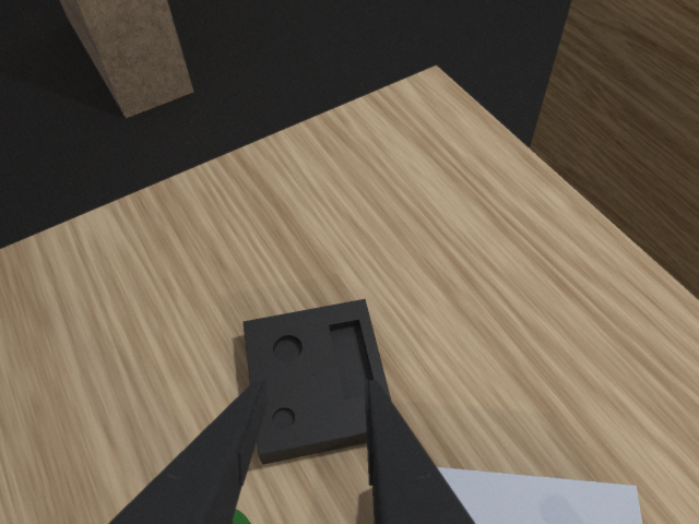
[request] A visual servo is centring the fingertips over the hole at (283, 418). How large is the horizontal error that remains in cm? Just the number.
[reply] 12
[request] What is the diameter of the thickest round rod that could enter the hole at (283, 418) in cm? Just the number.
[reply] 2
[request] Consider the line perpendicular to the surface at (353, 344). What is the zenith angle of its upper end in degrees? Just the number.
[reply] 0
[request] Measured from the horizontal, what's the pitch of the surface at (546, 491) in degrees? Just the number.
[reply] 0
